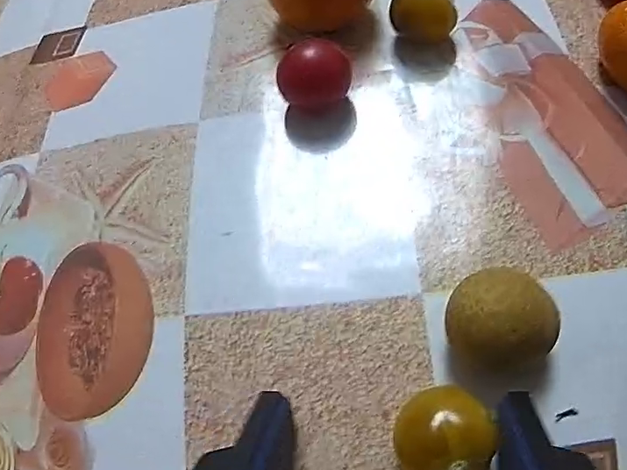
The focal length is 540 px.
Suppose a robot must pull the tan round fruit at (502, 321), not push it, so it lines up with the image centre. Which side of the tan round fruit at (502, 321) should the gripper hold, left or right?
Left.
To pan the camera from the red tomato at (312, 71) toward the tan round fruit at (502, 321), which way should it turn, right or left?
Right.
If the box drawn around the yellow cherry tomato at (444, 431) is expanded until it covers the red tomato at (312, 71) too, which vertical edge of the box stays where it was, the right or left one?
Right.
Sharing only one half of the picture, right or left, which half would mostly leave out the yellow cherry tomato at (444, 431)?
Left.
